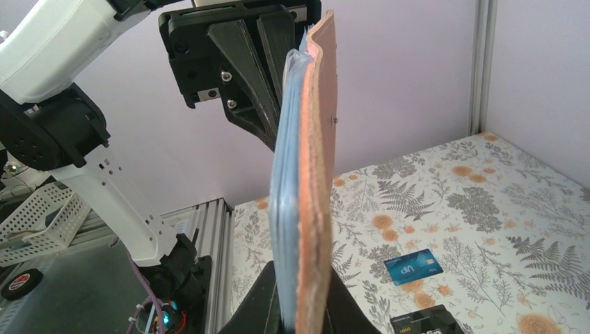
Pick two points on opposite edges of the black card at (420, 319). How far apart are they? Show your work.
Actual size ≈ 8.8 cm
Edge pixels: (391, 319), (453, 319)
Apparent size = 453 − 391 = 62 px
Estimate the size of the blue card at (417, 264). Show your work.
Actual size ≈ 8.3 cm
Edge pixels: (389, 273), (435, 260)
Apparent size = √((435 − 389)² + (273 − 260)²) = 48 px
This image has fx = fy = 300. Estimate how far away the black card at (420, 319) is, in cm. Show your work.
Distance = focal length × actual size / apparent size = 300 × 8.8 / 62 = 42.6 cm
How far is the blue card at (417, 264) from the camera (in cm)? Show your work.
Distance = focal length × actual size / apparent size = 300 × 8.3 / 48 = 51.9 cm
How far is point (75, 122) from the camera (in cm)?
36.5
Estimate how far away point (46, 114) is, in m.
0.34
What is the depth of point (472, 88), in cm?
76.0
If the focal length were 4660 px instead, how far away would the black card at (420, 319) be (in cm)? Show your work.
Distance = focal length × actual size / apparent size = 4660 × 8.8 / 62 = 661.4 cm
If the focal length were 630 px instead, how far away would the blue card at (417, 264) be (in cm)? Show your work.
Distance = focal length × actual size / apparent size = 630 × 8.3 / 48 = 108.9 cm
